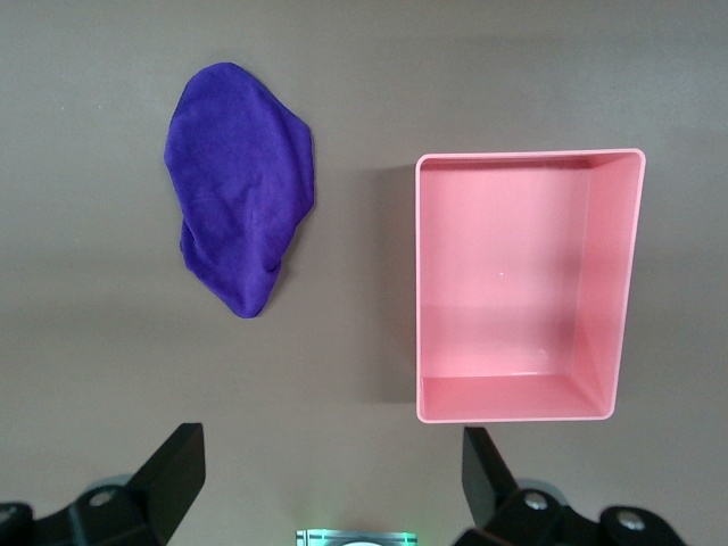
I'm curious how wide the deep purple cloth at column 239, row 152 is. 18.8 cm
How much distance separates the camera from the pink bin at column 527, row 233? 57.4 cm
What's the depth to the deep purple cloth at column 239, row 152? 56.0 cm
